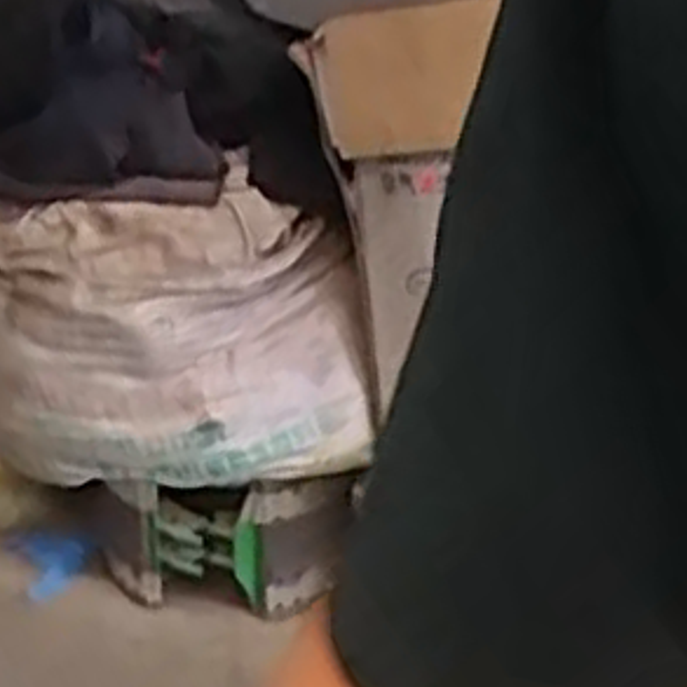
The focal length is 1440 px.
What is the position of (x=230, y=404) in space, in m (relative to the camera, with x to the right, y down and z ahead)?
(-0.130, 0.071, 1.661)

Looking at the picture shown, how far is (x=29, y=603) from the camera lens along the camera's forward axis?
73.52 inches

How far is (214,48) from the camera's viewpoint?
1.638 metres

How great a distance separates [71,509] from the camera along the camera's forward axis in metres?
1.914

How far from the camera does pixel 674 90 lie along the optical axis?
24.1 cm

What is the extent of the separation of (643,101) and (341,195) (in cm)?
147.5

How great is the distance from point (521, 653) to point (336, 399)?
1358 millimetres

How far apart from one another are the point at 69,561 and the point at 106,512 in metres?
0.084

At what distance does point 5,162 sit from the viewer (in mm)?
1608

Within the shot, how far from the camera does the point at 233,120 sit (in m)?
1.661

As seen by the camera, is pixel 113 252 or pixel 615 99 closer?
pixel 615 99

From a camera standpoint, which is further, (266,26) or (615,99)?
(266,26)

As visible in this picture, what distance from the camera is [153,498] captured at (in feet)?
5.743

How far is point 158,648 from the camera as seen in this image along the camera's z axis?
177.7cm

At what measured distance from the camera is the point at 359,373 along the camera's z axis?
172.9 cm

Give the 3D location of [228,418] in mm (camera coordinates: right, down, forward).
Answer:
(-133, 87, 1665)

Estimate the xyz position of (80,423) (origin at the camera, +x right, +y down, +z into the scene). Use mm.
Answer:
(-310, 93, 1681)

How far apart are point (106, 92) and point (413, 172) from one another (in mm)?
345

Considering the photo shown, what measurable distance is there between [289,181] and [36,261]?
0.308m

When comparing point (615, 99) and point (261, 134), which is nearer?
point (615, 99)

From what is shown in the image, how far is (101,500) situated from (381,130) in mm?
673
